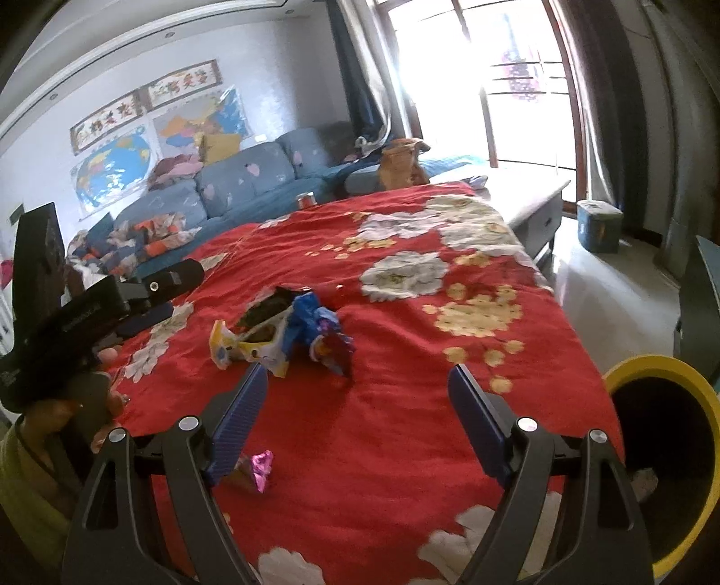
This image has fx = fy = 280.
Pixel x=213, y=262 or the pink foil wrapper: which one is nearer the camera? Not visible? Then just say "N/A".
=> The pink foil wrapper
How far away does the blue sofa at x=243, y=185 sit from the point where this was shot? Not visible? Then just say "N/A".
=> Approximately 2.28 metres
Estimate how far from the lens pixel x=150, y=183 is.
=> Approximately 1.97 metres
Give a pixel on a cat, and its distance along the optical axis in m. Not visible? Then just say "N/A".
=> N/A
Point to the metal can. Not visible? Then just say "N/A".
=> x=306, y=198
